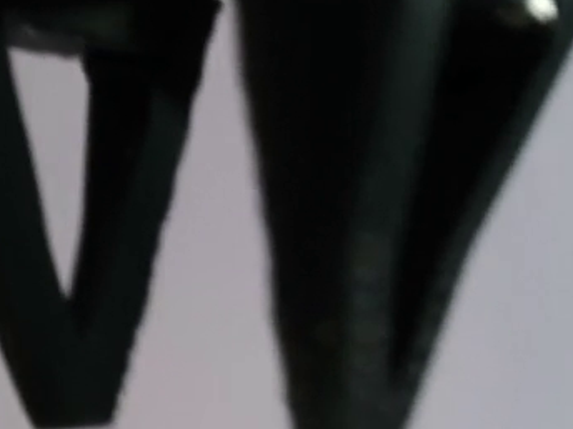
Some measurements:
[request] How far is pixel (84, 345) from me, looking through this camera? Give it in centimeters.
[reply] ~12.7 cm
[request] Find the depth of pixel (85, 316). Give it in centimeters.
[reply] ~12.9 cm
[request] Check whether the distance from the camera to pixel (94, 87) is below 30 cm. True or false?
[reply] true
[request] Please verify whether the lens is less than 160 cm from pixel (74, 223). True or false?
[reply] true
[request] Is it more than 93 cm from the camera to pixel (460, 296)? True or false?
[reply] false
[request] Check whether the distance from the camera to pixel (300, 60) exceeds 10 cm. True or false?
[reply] false
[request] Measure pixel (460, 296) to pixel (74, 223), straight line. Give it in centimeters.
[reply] ~31.4 cm
